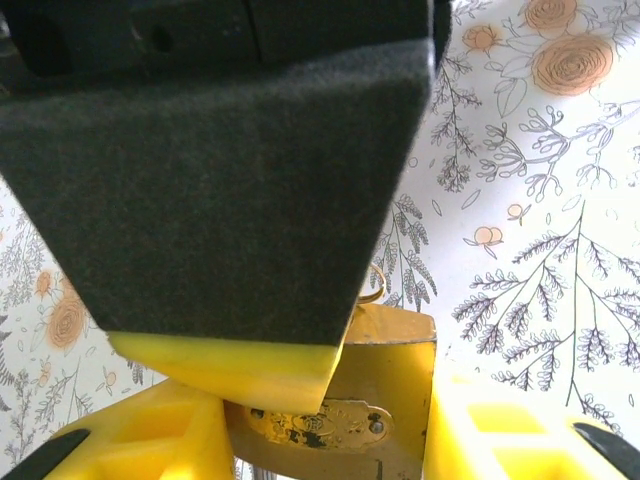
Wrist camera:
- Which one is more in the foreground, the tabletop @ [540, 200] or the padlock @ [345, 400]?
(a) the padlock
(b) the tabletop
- (a) the padlock
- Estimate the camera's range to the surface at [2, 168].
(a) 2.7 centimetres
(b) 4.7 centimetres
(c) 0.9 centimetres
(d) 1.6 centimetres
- (b) 4.7 centimetres
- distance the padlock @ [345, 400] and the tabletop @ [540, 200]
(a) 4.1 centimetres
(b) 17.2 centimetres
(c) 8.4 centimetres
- (b) 17.2 centimetres
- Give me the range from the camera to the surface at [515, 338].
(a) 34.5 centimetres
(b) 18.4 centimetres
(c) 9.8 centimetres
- (b) 18.4 centimetres
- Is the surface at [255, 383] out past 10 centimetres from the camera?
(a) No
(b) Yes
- (a) No
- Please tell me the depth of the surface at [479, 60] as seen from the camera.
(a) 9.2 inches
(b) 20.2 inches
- (a) 9.2 inches
